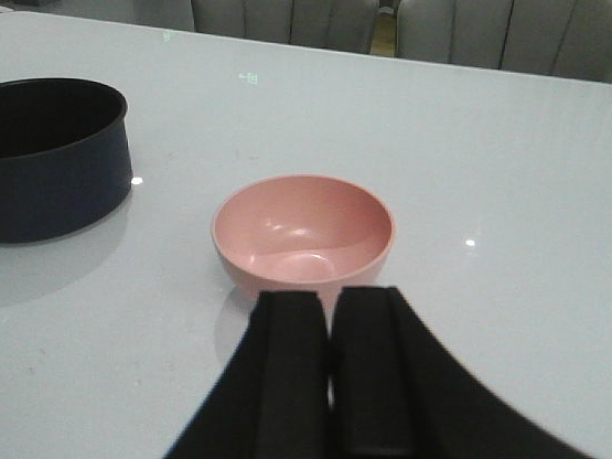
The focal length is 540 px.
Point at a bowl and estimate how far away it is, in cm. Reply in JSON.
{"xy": [313, 233], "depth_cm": 46.0}
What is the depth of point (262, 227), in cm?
44.9
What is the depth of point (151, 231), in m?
0.480
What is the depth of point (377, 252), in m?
0.417
